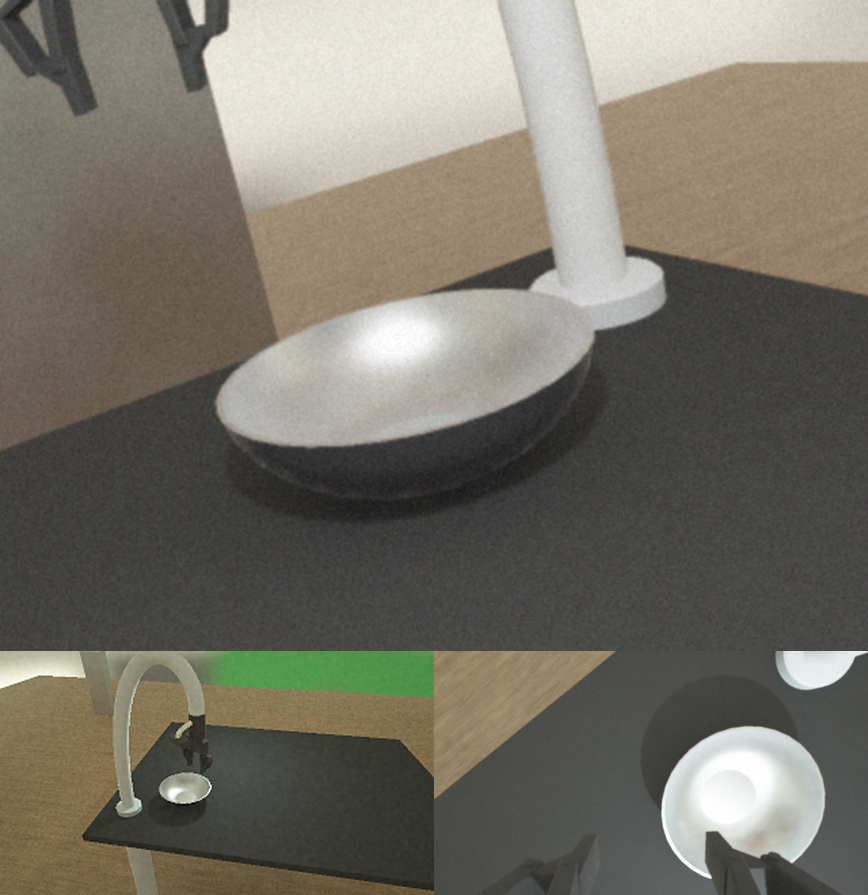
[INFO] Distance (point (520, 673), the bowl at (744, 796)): 112 cm
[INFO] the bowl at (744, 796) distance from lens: 32 cm
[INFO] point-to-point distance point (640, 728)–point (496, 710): 105 cm
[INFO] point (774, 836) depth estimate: 31 cm
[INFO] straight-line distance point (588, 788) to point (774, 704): 28 cm
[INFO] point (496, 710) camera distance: 105 cm
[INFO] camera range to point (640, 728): 31 cm
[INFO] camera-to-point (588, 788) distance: 32 cm
